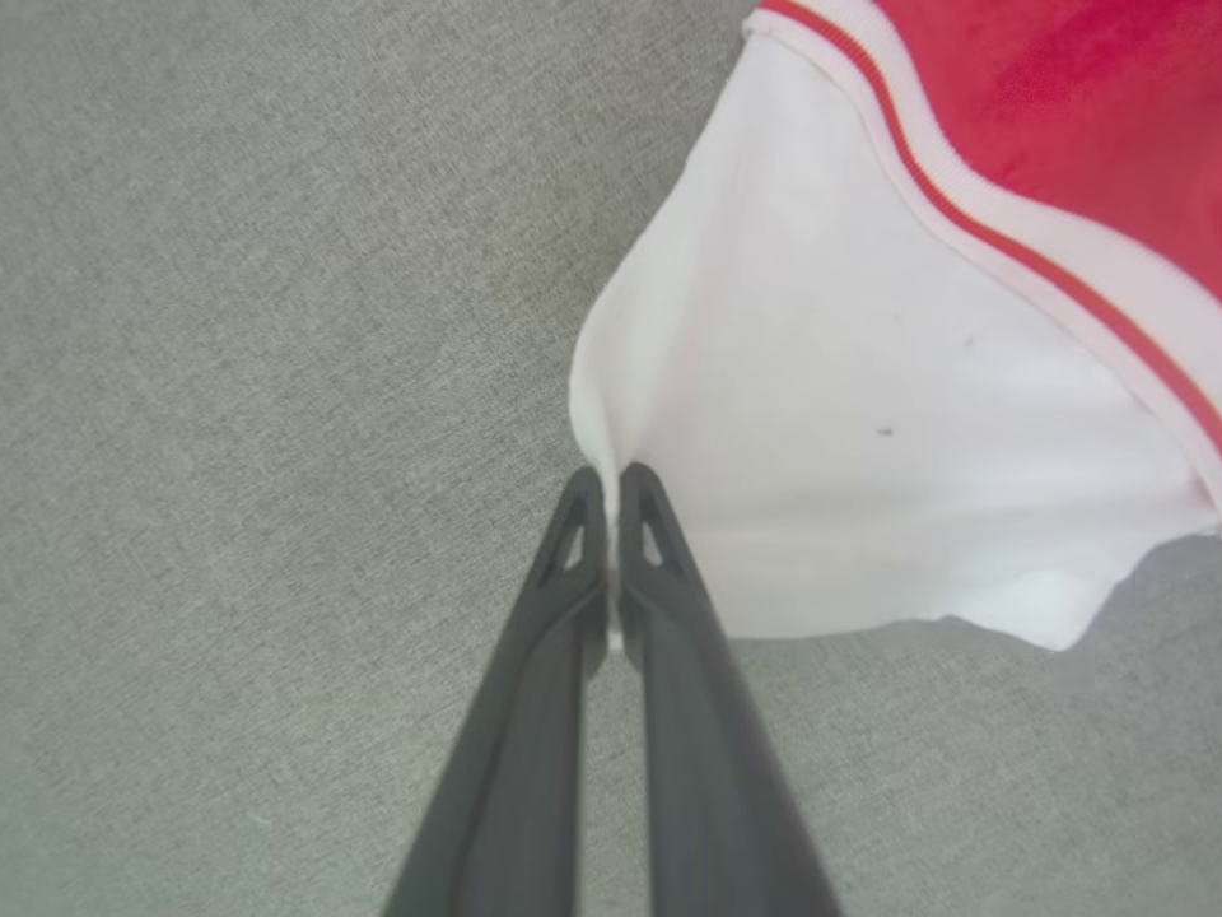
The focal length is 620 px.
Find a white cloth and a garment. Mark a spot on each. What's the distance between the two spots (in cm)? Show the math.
White cloth: pixel (876, 405), depth ≈ 14.3 cm
Garment: pixel (983, 303), depth ≈ 14.0 cm
Gap across the image ≈ 3.3 cm
Depth gap = 14.3 − 14.0 = 0.3 cm
Distance = √(gap across the image² + depth gap²) = √(3.3² + 0.3²) = 3.3 cm
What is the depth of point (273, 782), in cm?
18.1
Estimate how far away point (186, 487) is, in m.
0.172
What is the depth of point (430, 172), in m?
0.156
